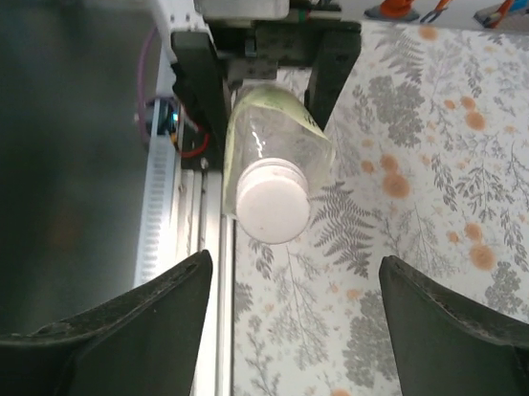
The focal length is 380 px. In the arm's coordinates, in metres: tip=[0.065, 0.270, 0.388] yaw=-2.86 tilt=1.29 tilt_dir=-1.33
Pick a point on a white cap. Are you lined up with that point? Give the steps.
White cap: pixel (272, 203)
Where the gripper would land if lowered vertically: (256, 343)
Offset right in the image ≈ -0.010 m (measured parallel to the ground, though from here the point appears right of the landing spot)
Offset up in the image ≈ 0.020 m
Image right, in the arm's axes = (cos(yaw), sin(yaw)) = (cos(-2.86), sin(-2.86)) = (-0.961, -0.278)
Image up, in the arm's axes = (-sin(yaw), cos(yaw)) = (0.278, -0.961)
Move = offset right × image right + offset up × image up = -0.010 × (-0.961, -0.278) + 0.020 × (0.278, -0.961) = (0.015, -0.016) m
New position = tip + move = (0.065, 0.270) + (0.015, -0.016) = (0.080, 0.254) m
Distance to move = √(0.015² + (-0.016)²) = 0.022 m
Lined up (within 0.02 m)? 0.022 ≥ 0.02, so no
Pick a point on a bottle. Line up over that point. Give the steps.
Bottle: pixel (278, 139)
Where the gripper would land if lowered vertically: (256, 343)
Offset right in the image ≈ -0.007 m (measured parallel to the ground, though from here the point appears right of the landing spot)
Offset up in the image ≈ 0.058 m
Image right, in the arm's axes = (cos(yaw), sin(yaw)) = (cos(-2.86), sin(-2.86)) = (-0.961, -0.278)
Image up, in the arm's axes = (-sin(yaw), cos(yaw)) = (0.278, -0.961)
Move = offset right × image right + offset up × image up = -0.007 × (-0.961, -0.278) + 0.058 × (0.278, -0.961) = (0.023, -0.054) m
New position = tip + move = (0.065, 0.270) + (0.023, -0.054) = (0.088, 0.216) m
Distance to move = √(0.023² + (-0.054)²) = 0.059 m
Lined up before moving (within 0.02 m)? 0.059 ≥ 0.02, so no
